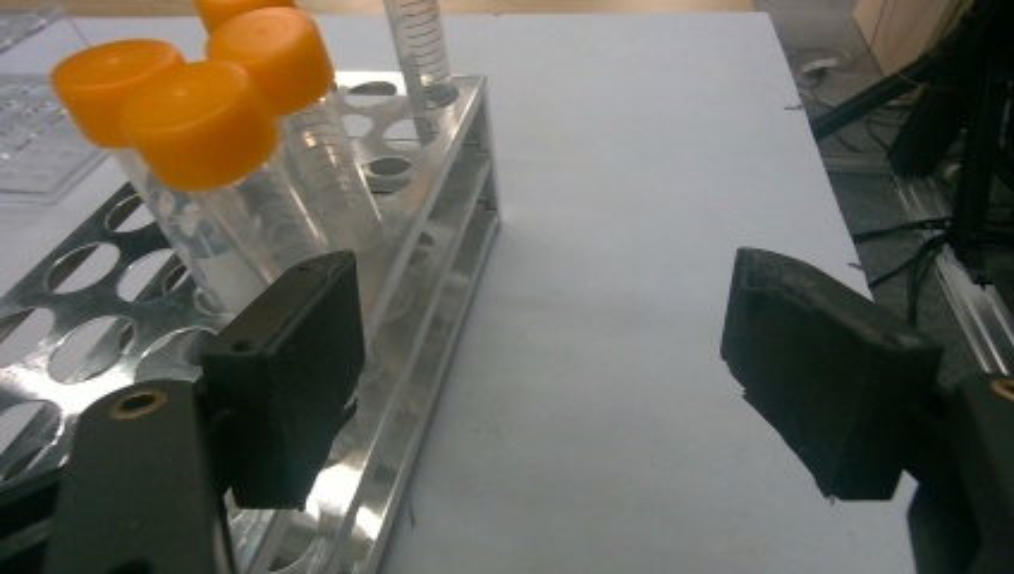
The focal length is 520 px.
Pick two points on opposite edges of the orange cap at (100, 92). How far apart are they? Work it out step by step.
Real size ≈ 1.9 cm
Endpoints: (79, 124), (136, 41)
Size in pixels = sqrt((136 - 79)^2 + (124 - 41)^2) = 101 px
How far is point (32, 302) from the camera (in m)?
0.133
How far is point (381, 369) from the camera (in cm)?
15.0
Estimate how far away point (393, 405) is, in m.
0.143
